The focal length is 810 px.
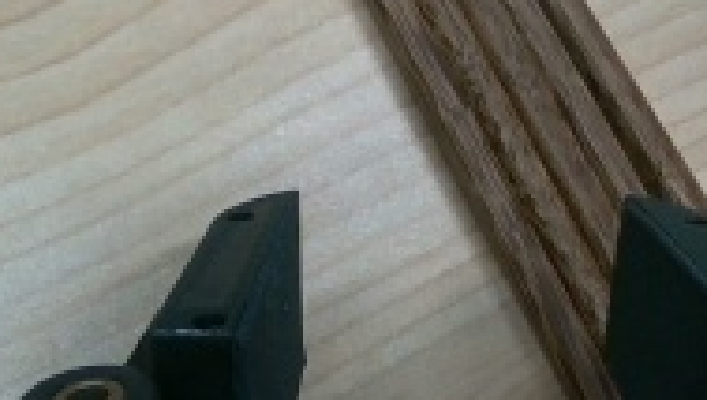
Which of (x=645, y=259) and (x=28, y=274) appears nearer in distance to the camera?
(x=645, y=259)

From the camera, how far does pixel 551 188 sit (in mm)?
124

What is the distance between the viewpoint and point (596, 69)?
0.447 ft

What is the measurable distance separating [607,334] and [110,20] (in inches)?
3.54

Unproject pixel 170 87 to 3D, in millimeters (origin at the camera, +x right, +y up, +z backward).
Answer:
(-28, 17, -127)

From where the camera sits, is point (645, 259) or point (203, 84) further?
point (203, 84)

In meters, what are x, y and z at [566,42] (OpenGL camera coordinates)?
(0.037, 0.027, -0.140)

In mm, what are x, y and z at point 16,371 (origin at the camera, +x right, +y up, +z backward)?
(-43, -22, -105)

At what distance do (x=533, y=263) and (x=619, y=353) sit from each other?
19mm

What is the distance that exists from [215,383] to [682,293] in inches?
1.83

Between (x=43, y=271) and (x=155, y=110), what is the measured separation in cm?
3.0

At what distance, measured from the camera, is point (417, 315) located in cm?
11.5

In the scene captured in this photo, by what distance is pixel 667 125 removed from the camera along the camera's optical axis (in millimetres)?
137

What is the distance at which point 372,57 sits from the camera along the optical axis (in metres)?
0.134

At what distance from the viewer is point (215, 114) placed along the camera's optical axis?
12.6 cm

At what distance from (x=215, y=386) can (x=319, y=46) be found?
2.99 inches

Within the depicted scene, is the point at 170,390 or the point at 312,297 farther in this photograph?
the point at 312,297

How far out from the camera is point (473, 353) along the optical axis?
4.48 inches

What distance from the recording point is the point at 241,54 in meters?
0.132

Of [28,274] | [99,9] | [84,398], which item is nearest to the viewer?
[84,398]

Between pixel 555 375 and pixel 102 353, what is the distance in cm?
6.2

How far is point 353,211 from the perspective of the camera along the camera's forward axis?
12.2 centimetres

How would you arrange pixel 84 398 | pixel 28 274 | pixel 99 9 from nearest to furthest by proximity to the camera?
1. pixel 84 398
2. pixel 28 274
3. pixel 99 9
